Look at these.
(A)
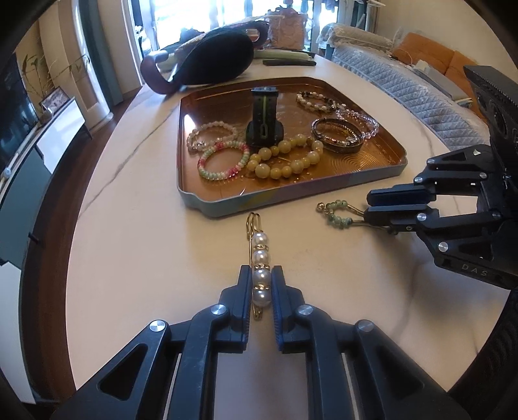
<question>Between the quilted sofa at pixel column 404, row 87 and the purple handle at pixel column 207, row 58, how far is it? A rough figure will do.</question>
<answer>1030 millimetres</answer>
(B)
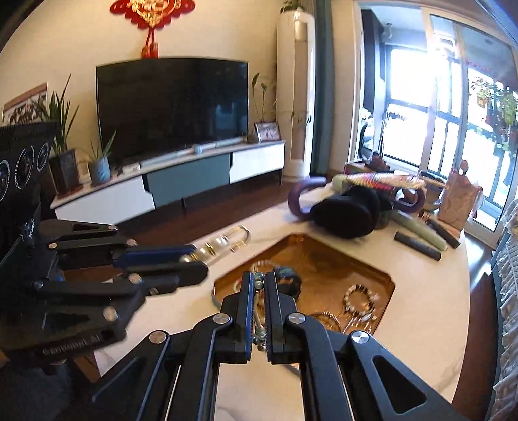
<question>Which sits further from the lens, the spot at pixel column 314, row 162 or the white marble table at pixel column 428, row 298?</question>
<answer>the spot at pixel column 314, row 162</answer>
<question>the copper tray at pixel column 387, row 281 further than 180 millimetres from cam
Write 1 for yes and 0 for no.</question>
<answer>1</answer>
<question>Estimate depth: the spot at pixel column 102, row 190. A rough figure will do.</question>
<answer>857 millimetres</answer>
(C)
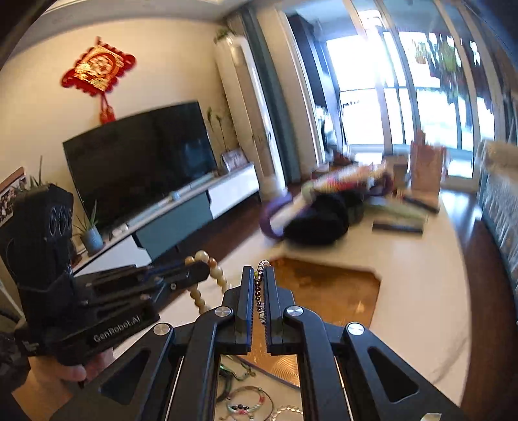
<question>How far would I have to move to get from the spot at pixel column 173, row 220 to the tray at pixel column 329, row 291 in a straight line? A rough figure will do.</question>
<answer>1122 millimetres</answer>
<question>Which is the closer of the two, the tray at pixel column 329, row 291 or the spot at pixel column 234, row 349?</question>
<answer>the spot at pixel column 234, row 349</answer>
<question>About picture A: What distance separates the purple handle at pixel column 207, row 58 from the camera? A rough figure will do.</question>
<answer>250 millimetres</answer>
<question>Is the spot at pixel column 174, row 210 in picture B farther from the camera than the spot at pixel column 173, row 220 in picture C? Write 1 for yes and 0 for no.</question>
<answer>1</answer>
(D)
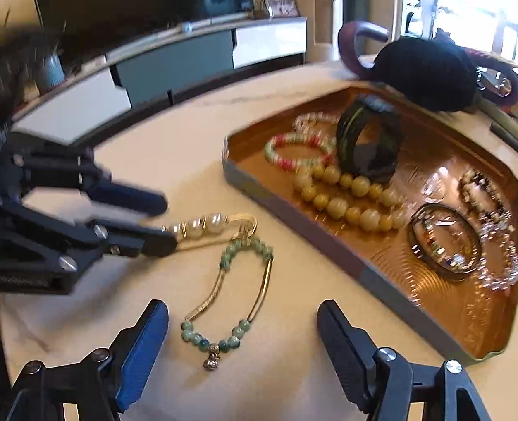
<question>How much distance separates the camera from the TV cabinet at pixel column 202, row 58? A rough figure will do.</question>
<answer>1032 millimetres</answer>
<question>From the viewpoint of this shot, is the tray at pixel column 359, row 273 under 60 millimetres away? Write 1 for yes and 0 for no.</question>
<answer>0</answer>
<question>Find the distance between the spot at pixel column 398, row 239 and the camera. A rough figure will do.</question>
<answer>152 millimetres</answer>
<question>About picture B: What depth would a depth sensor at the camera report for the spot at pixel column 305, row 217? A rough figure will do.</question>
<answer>522 millimetres</answer>
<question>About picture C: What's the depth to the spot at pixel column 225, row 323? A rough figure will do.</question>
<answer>72 millimetres</answer>
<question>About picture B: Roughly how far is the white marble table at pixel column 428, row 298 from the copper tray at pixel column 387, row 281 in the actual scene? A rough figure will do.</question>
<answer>107 millimetres</answer>
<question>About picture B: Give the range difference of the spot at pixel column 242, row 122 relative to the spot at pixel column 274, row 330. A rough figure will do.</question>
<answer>1448 millimetres</answer>
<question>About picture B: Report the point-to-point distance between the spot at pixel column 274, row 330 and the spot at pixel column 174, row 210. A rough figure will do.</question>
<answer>1483 millimetres</answer>
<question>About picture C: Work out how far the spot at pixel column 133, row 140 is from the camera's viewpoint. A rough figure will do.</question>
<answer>1053 millimetres</answer>
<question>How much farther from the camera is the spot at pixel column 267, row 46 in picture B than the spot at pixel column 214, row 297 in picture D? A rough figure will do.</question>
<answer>1357 millimetres</answer>
